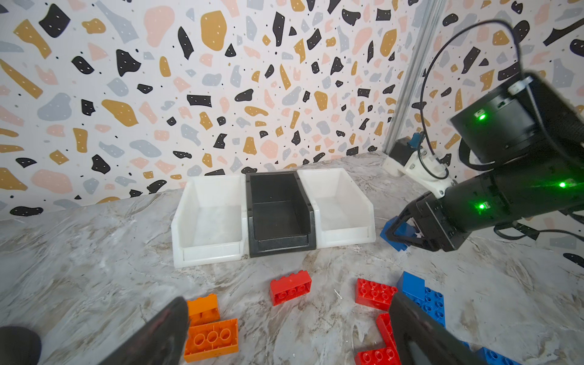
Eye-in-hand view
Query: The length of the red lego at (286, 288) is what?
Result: 0.066 m
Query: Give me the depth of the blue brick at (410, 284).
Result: 0.328 m
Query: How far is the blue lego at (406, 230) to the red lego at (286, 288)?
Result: 0.209 m
